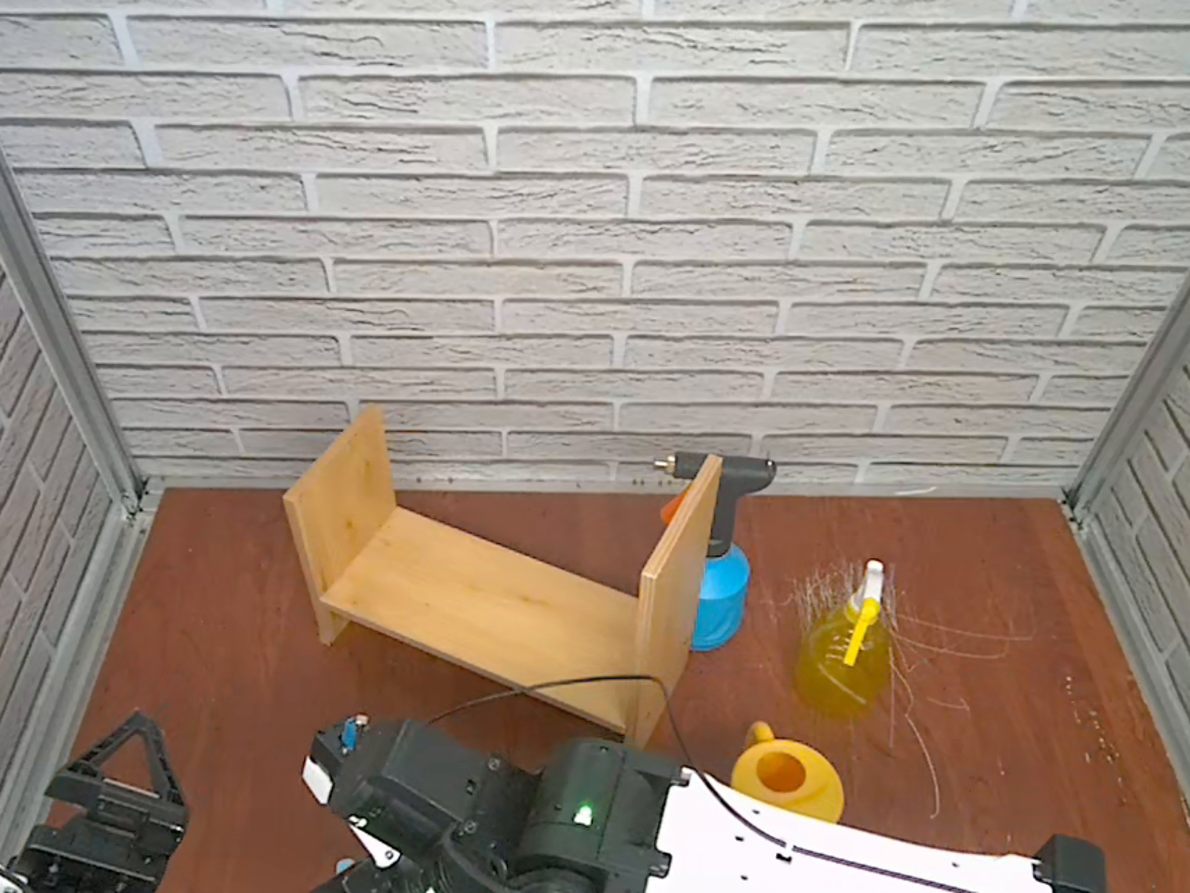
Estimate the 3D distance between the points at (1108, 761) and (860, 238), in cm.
57.9
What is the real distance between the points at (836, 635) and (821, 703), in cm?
9.8
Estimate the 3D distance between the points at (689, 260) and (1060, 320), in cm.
41.2
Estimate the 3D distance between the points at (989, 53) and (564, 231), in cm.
40.5
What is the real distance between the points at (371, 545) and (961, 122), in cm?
70.0
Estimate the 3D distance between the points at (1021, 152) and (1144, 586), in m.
0.520
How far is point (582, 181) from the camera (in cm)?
96.2
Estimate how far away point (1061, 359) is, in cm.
112.2
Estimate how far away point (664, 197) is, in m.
0.979
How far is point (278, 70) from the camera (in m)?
0.885
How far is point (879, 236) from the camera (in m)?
1.013
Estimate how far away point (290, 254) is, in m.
1.020
